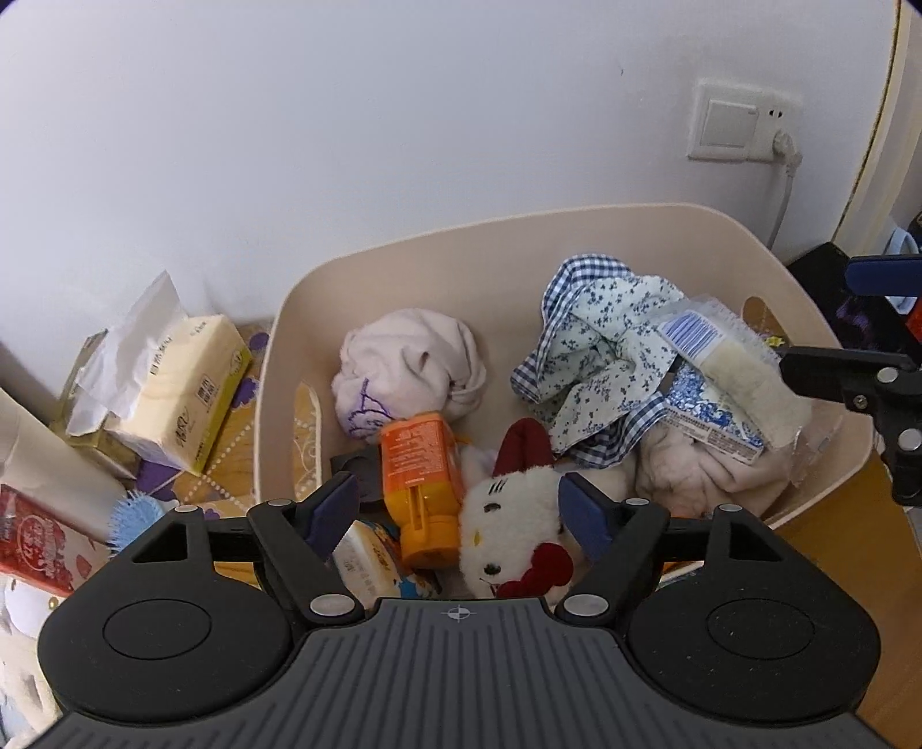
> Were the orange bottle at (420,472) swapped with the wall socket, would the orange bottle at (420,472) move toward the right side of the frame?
Yes
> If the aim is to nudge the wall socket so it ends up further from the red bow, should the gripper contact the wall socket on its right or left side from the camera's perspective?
Left
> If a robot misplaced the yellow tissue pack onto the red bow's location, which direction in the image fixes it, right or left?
Left
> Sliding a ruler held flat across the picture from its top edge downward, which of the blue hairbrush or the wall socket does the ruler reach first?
The wall socket
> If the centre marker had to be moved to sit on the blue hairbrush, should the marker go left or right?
Left
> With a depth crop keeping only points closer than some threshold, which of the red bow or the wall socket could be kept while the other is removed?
The red bow
